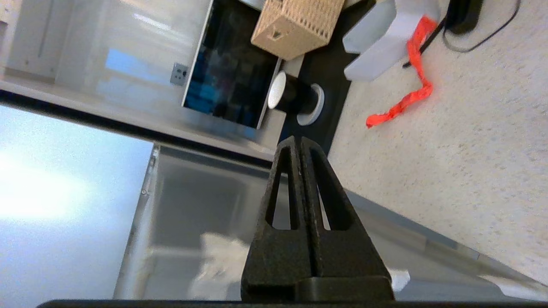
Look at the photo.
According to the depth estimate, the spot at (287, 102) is 27.7 inches from the camera.
